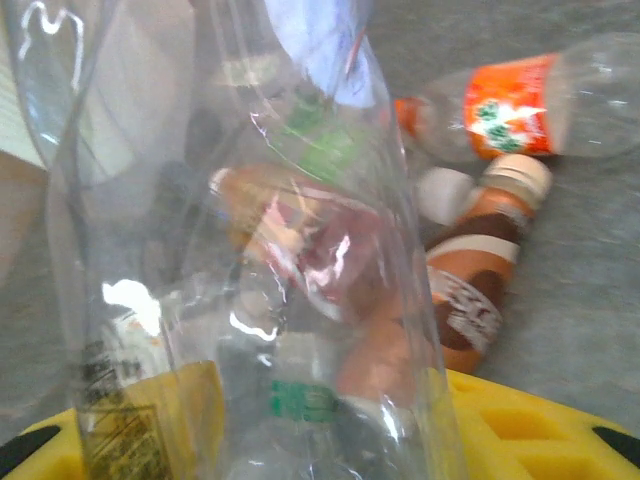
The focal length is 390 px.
Query: Before the grasp: does the brown Nescafe bottle located at (472, 257) fit within a 3.1 cm grip aperture? Answer yes or no.
Result: No.
